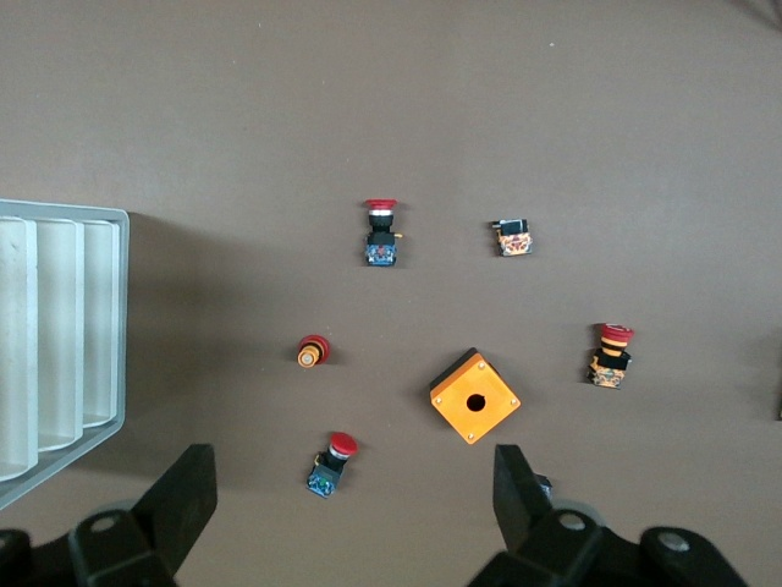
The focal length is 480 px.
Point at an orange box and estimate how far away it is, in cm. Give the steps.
Position in the image: (471, 394)
Edges: (448, 369), (497, 424)
Span in pixels = √((497 - 448)² + (424 - 369)²) = 74 px
Real span ≈ 8.5 cm
Depth = focal length × real span / span in pixels = 480 × 8.5 / 74 = 55.1 cm
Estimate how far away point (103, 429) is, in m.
0.581
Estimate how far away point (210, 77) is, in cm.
56.0
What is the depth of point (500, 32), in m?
0.545
